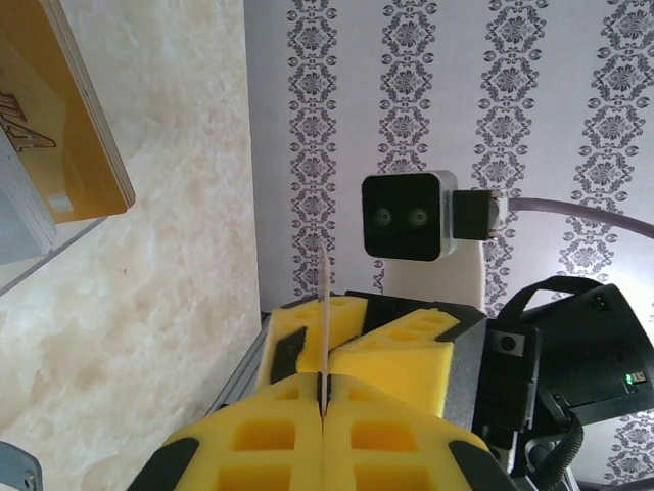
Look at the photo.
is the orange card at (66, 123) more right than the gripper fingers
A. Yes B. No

B. No

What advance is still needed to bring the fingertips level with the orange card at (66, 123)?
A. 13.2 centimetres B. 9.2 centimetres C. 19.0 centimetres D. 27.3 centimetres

B. 9.2 centimetres

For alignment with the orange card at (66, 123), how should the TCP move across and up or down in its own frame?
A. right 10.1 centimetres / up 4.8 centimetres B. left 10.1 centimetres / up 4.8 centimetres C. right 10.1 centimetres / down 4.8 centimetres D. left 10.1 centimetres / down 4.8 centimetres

B. left 10.1 centimetres / up 4.8 centimetres

